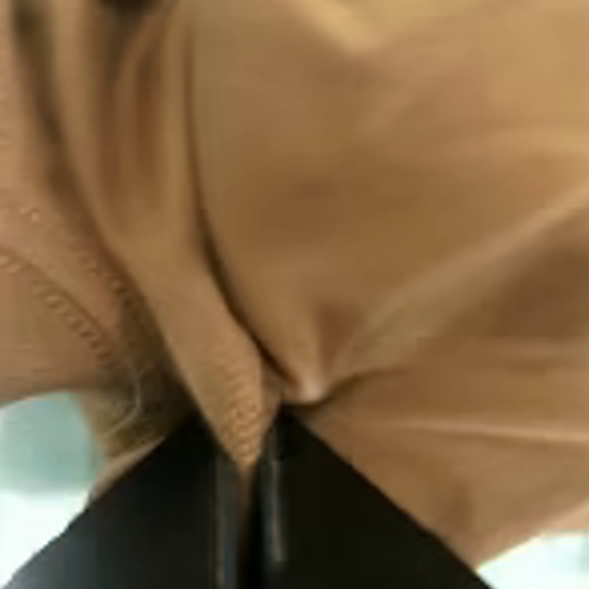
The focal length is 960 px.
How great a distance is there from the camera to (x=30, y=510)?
0.628ft

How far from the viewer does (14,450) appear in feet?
0.609

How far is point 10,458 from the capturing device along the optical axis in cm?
18.6

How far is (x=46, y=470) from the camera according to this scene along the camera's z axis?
0.631 ft

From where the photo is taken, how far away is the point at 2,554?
0.189 meters
